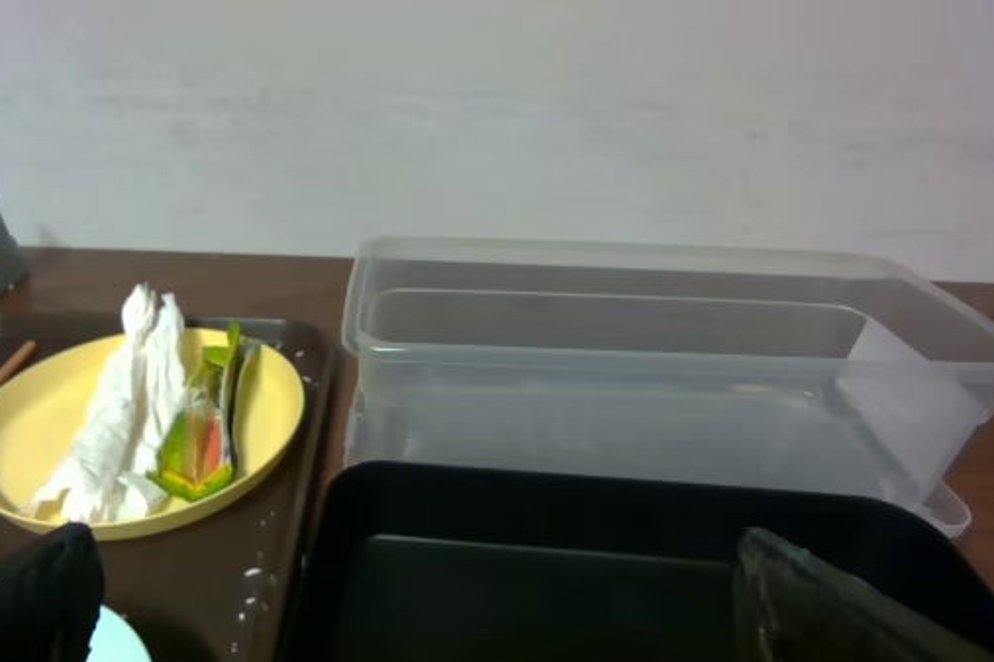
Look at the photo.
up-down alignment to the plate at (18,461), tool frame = 129 mm down
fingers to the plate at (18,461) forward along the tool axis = 217 mm
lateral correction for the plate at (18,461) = Left
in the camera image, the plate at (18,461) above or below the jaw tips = Above
